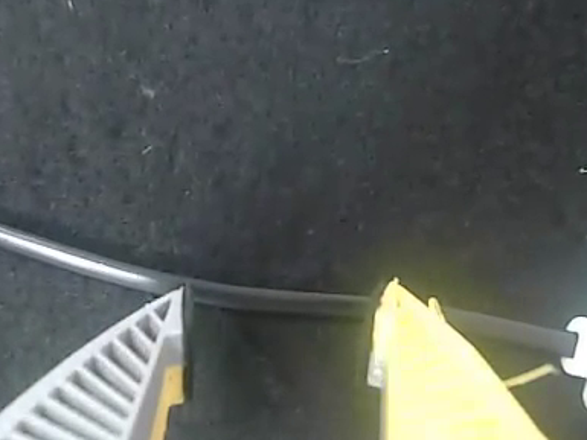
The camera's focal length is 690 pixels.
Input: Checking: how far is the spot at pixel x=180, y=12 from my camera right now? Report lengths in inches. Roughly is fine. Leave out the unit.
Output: 6
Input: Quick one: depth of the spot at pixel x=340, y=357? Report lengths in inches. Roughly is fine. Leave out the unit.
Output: 6
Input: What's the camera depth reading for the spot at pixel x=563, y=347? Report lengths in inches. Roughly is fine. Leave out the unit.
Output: 6
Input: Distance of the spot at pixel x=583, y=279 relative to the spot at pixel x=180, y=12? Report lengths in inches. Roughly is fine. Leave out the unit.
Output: 4
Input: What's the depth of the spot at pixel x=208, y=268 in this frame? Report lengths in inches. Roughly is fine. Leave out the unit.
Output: 6
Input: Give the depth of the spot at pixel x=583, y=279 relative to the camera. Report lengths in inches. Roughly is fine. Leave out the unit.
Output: 6
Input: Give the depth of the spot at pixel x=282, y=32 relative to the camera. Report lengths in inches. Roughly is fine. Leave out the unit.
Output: 6
